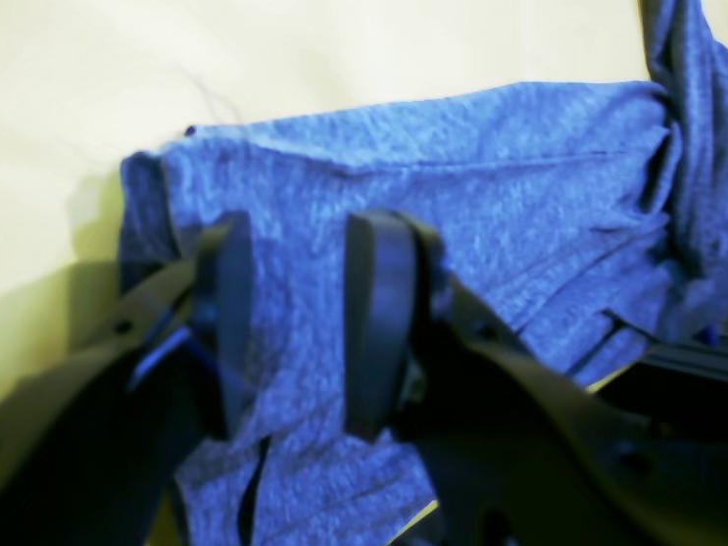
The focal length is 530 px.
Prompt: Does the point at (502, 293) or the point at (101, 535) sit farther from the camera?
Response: point at (502, 293)

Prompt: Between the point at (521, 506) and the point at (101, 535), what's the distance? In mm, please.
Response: 56

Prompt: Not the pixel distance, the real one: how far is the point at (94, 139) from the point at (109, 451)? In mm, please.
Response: 93

